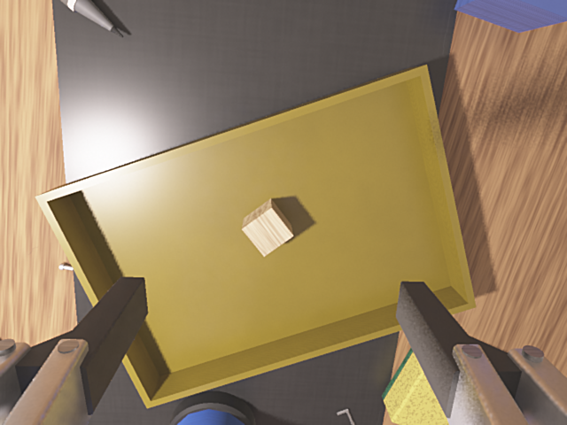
### Nearer to camera: the tray seen at x=313, y=286, or the cube seen at x=267, y=227?
The cube.

### Nearer to camera: the hex key seen at x=348, y=413, or the point at x=96, y=104?
The point at x=96, y=104.

### Nearer to camera: the bolt seen at x=66, y=266, or the point at x=152, y=16?
The point at x=152, y=16.

### What's the camera depth reading for the point at x=45, y=241? In cm, please. Round it. Write numbers in words.
Thirty-six centimetres.

### What's the range from the camera to the point at x=209, y=118? In cm, please. Round it. Write numbers in words.
Thirty-three centimetres.

### i need the depth for the point at x=68, y=81
In cm, please. Round it. Write numbers in words.
Thirty-two centimetres.

